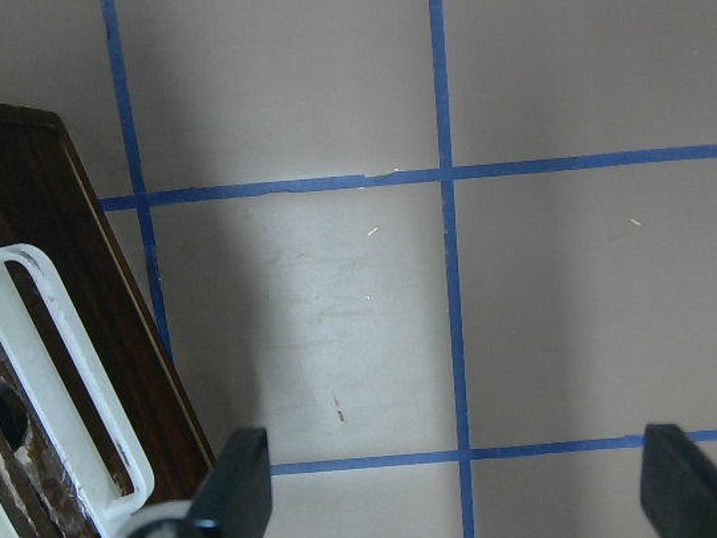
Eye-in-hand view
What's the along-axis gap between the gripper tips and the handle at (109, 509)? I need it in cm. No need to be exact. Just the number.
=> 17
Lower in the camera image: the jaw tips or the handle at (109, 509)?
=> the handle at (109, 509)
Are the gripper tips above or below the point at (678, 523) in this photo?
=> above
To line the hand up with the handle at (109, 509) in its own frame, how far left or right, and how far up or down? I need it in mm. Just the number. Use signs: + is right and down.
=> [-185, 124]
